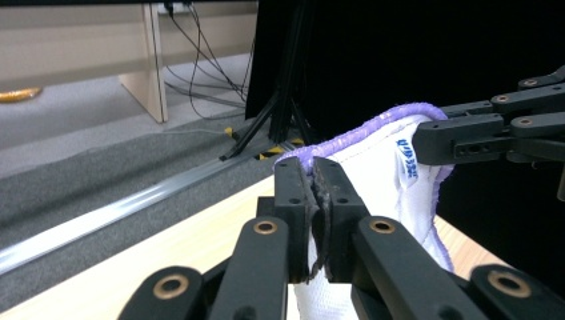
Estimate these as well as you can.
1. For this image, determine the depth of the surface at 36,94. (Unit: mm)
1595 mm
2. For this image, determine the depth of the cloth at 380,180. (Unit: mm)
136 mm
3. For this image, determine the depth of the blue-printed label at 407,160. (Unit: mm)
146 mm
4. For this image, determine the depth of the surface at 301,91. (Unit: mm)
1478 mm
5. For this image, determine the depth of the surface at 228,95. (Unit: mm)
1956 mm
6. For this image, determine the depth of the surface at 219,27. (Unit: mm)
1536 mm
